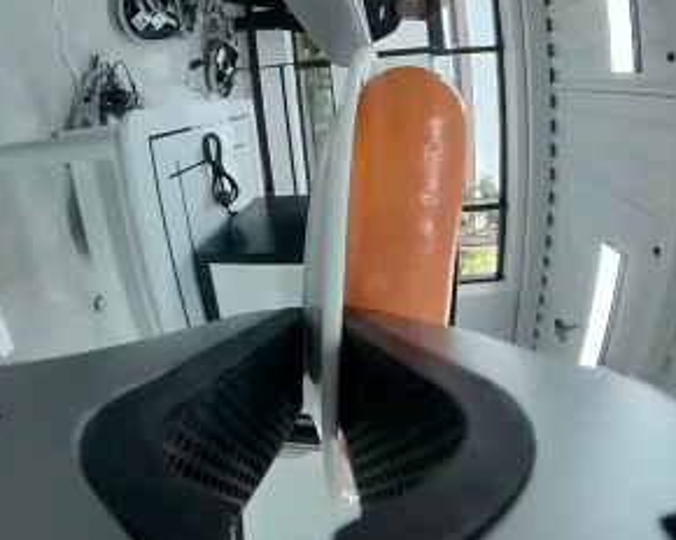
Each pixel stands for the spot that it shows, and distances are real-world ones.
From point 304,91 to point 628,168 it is 8.6 feet.
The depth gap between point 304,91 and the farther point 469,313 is 3.5 feet.
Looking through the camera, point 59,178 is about 3.3 feet away.
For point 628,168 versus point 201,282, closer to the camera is point 201,282.
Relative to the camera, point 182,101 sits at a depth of 5.5 feet.
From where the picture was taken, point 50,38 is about 2.7 feet away.
